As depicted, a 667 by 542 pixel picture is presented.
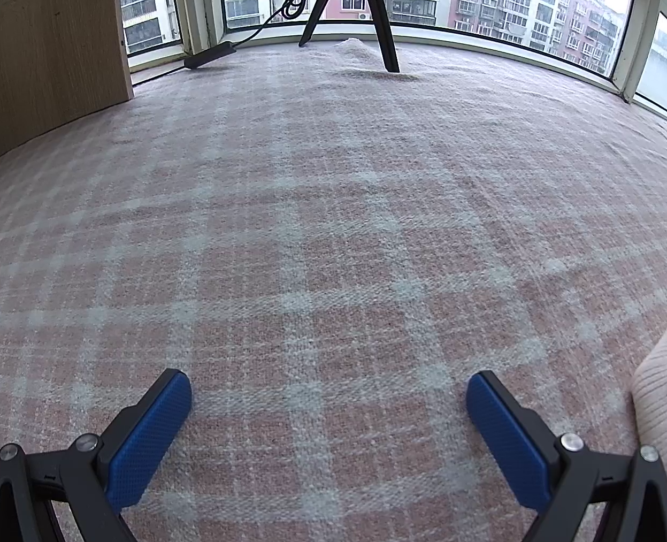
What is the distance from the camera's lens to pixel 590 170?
216 millimetres

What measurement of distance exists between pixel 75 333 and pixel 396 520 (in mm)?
154

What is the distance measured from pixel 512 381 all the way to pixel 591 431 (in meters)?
0.048

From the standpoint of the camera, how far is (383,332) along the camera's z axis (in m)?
0.125

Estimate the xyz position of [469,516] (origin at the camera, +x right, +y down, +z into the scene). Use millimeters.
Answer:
(47, 83, 82)

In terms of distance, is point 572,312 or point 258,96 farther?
point 258,96

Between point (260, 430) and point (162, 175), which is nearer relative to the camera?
point (260, 430)

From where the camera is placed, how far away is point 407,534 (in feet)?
0.261

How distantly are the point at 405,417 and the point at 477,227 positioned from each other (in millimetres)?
106

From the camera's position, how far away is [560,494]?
0.149 feet

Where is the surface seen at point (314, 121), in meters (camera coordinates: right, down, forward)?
(-0.014, -0.110, 0.224)

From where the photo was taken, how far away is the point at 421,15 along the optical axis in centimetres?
40.3

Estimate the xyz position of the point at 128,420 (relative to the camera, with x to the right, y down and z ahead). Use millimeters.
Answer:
(-56, 40, 70)

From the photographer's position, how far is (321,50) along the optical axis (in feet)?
1.176

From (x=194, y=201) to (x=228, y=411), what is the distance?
11.6cm

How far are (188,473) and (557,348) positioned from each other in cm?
15.6

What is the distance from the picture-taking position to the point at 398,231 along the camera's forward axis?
0.158m

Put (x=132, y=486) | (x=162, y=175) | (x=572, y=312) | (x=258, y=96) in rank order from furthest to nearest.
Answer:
(x=258, y=96), (x=162, y=175), (x=572, y=312), (x=132, y=486)

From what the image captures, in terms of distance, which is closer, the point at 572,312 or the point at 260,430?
the point at 260,430

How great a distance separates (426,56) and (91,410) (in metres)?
0.490

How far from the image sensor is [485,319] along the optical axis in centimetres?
12.9

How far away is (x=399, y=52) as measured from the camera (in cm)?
36.9

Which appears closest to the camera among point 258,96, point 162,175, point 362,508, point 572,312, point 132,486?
point 132,486
